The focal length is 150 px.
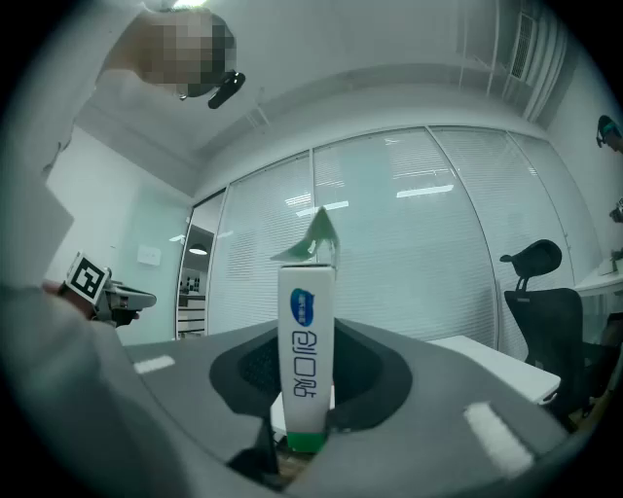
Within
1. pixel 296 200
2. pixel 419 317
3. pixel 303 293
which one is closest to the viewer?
pixel 303 293

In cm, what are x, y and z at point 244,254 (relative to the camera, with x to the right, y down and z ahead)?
(-56.4, 7.0, 115.2)

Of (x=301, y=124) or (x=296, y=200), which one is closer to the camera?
(x=296, y=200)

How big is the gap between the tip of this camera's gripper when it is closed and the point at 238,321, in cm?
118.0

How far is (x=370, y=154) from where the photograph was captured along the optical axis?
98.1cm

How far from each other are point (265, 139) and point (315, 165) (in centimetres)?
99.7

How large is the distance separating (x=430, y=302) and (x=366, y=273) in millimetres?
385

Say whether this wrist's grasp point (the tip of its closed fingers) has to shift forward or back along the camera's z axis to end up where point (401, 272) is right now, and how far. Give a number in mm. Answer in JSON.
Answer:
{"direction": "forward", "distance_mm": 612}

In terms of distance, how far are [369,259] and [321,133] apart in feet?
4.152

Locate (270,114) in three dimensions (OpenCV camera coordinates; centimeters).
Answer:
(-59.8, -184.8, 160.5)

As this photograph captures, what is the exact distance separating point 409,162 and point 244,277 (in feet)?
4.933

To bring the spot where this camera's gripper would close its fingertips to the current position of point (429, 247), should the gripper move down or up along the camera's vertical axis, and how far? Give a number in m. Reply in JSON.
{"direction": "up", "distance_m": 0.044}

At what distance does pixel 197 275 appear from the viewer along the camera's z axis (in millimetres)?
2900

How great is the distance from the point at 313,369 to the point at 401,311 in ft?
2.635

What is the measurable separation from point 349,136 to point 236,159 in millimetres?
1489

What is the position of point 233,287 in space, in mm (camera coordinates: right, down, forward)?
(-659, 344, 1106)

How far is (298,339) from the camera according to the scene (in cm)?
7.5

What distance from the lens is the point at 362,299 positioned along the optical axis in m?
0.756

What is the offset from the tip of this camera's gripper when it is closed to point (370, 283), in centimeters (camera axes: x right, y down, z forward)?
(32.3, 15.4, 65.7)

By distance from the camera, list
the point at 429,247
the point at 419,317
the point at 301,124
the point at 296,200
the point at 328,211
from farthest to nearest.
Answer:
the point at 301,124
the point at 296,200
the point at 328,211
the point at 429,247
the point at 419,317

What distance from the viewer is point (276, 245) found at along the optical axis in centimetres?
105.7

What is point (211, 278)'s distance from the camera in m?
1.235

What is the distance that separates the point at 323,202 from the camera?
1005 millimetres

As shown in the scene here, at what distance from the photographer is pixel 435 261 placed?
0.663 metres

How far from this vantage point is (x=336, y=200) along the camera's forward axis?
0.974 m

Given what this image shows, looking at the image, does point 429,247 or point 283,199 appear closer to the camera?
point 429,247

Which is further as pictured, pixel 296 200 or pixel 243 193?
pixel 243 193
